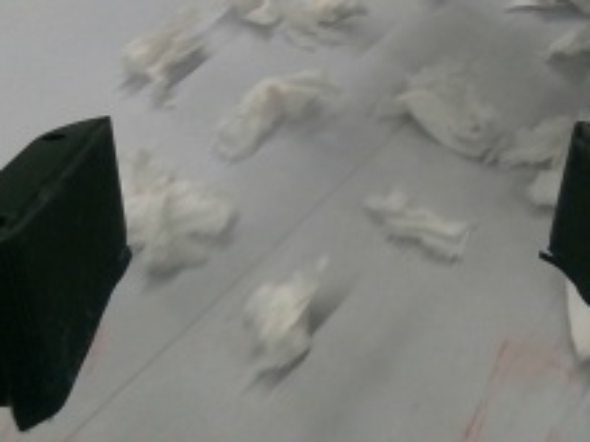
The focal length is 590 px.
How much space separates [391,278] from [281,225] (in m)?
0.05

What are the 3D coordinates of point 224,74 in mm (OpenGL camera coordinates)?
(-33, 70, -279)

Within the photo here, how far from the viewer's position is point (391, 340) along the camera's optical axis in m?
0.20

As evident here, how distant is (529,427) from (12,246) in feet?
0.56

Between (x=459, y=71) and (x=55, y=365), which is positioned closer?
(x=55, y=365)

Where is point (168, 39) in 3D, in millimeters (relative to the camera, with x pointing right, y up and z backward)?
(-62, 89, -286)

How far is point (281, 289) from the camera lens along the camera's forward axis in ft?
0.69

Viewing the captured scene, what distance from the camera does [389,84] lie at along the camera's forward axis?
0.27m

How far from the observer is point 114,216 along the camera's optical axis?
102mm

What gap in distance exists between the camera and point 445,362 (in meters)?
0.20

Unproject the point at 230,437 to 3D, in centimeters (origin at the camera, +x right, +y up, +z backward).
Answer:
(-2.0, -6.8, -18.5)

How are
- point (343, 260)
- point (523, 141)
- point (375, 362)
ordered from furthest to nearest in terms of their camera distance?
point (523, 141), point (343, 260), point (375, 362)

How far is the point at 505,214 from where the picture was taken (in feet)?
0.76

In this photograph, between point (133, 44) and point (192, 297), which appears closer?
point (192, 297)

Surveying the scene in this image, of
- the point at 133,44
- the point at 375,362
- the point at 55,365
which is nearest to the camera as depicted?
the point at 55,365

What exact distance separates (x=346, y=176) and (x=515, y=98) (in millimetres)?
93

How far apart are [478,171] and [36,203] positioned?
200mm

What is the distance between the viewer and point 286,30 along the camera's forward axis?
0.967 ft

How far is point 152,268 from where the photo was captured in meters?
0.22

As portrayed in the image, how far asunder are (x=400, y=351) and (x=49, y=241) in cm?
14.5

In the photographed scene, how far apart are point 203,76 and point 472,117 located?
0.13 metres

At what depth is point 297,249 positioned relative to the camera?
0.22 meters

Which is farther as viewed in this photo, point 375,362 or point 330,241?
point 330,241
